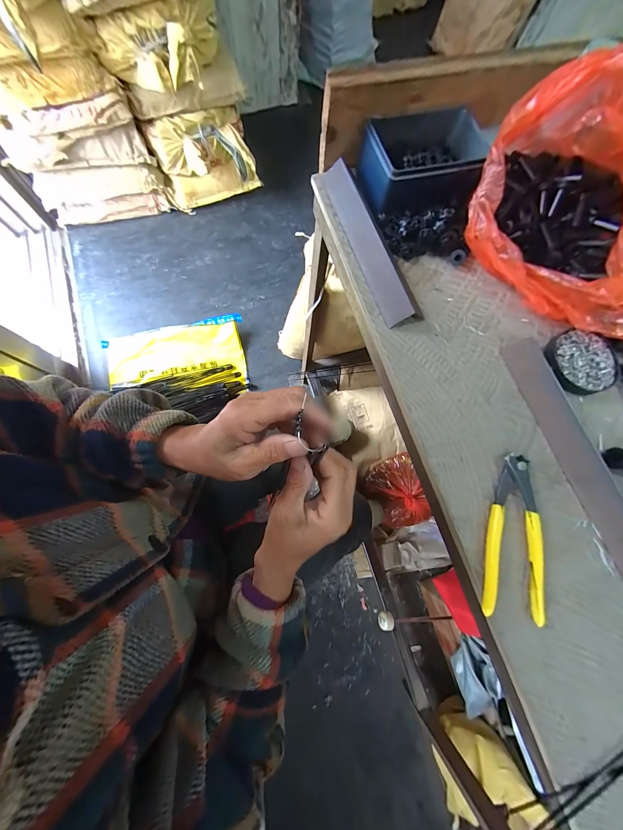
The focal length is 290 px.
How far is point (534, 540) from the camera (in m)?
0.296
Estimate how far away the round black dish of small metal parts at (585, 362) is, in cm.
36.0
